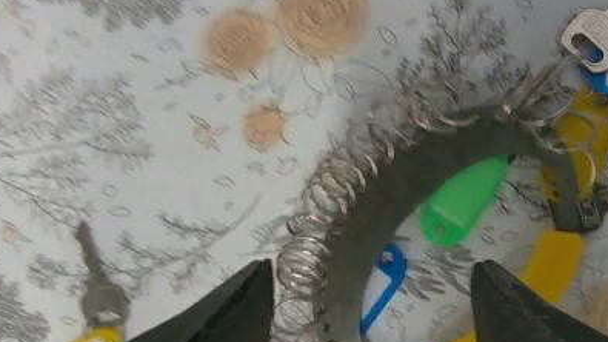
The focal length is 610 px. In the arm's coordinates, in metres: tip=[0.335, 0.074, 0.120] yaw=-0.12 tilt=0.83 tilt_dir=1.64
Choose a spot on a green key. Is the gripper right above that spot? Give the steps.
Green key: pixel (451, 213)
Going straight down, the gripper lands at: (428, 227)
Offset right in the image ≈ 0.009 m
Offset up in the image ≈ 0.006 m
Image right, in the arm's axes = (cos(yaw), sin(yaw)) = (cos(-0.12), sin(-0.12)) = (0.993, -0.120)
Image up, in the arm's axes = (-sin(yaw), cos(yaw)) = (0.120, 0.993)
Move = offset right * image right + offset up * image up = 0.009 * (0.993, -0.120) + 0.006 * (0.120, 0.993) = (0.010, 0.005) m
Goal = tip + move = (0.335, 0.074) + (0.010, 0.005) = (0.345, 0.079) m
Distance to move = sqrt(0.010^2 + 0.005^2) = 0.011 m
Lined up (within 0.02 m)? 0.011 < 0.02, so yes
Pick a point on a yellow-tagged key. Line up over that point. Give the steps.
Yellow-tagged key: pixel (557, 253)
Going straight down, the gripper lands at: (428, 227)
Offset right in the image ≈ 0.051 m
Offset up in the image ≈ -0.009 m
Image right, in the arm's axes = (cos(yaw), sin(yaw)) = (cos(-0.12), sin(-0.12)) = (0.993, -0.120)
Image up, in the arm's axes = (-sin(yaw), cos(yaw)) = (0.120, 0.993)
Move = offset right * image right + offset up * image up = 0.051 * (0.993, -0.120) + (-0.009) * (0.120, 0.993) = (0.050, -0.015) m
Goal = tip + move = (0.335, 0.074) + (0.050, -0.015) = (0.385, 0.059) m
Distance to move = sqrt(0.050^2 + (-0.015)^2) = 0.052 m
Lined up to begin with (within 0.02 m)? 0.052 >= 0.02, so no
